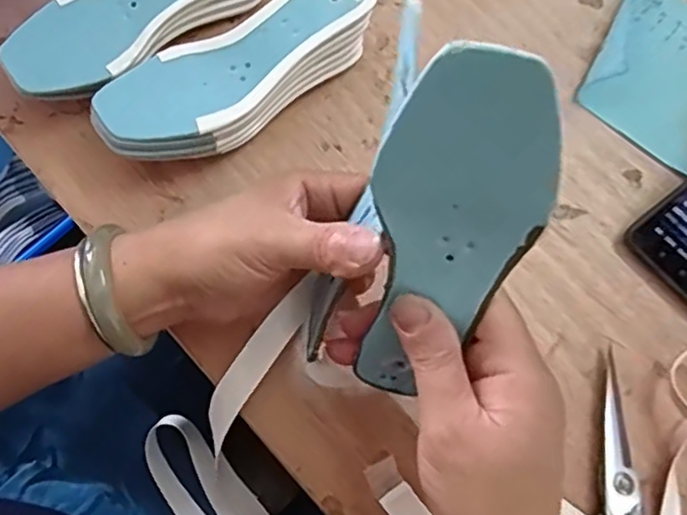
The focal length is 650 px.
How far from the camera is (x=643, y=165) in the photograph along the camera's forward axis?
46.2 centimetres

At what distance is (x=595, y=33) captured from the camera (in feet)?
1.608

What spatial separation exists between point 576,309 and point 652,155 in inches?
5.06

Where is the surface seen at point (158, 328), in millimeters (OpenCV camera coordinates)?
(-97, 37, 330)

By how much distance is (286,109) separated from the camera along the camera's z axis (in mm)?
422

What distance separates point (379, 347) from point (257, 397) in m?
0.090

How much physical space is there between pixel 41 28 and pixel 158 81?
81mm

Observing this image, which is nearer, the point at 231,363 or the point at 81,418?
the point at 231,363

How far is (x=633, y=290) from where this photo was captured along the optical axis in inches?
16.94

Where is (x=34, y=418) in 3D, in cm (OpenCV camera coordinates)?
(-22.4, 11.8, 44.7)

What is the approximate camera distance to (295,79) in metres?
0.398

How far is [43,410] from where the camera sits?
451 mm

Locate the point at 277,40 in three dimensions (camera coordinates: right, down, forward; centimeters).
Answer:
(-4.1, -13.3, 39.0)

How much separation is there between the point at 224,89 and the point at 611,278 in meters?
0.265

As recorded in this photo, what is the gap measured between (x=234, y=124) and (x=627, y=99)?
0.274 metres

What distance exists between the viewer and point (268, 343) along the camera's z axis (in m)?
0.365

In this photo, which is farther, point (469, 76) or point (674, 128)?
point (674, 128)

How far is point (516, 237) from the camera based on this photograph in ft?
0.862

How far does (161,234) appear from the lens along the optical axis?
0.306 m

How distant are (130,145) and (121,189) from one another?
0.151ft

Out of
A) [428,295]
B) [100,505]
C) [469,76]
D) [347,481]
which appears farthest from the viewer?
[100,505]

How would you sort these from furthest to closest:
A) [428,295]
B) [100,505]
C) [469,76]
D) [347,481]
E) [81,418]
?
[81,418] → [100,505] → [347,481] → [428,295] → [469,76]

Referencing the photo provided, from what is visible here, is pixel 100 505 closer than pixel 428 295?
No
